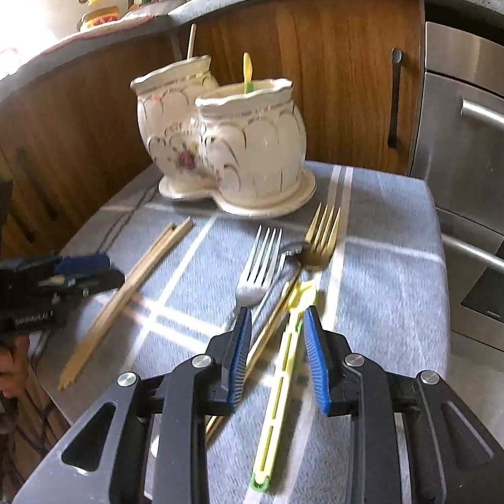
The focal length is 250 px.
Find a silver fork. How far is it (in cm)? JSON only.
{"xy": [255, 282], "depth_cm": 18.4}
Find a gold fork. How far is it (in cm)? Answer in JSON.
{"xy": [322, 231], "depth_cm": 20.8}
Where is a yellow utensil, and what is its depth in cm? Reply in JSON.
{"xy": [304, 295], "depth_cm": 16.7}
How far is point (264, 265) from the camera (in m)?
0.190
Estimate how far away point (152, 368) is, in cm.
14.3
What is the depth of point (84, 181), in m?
0.342
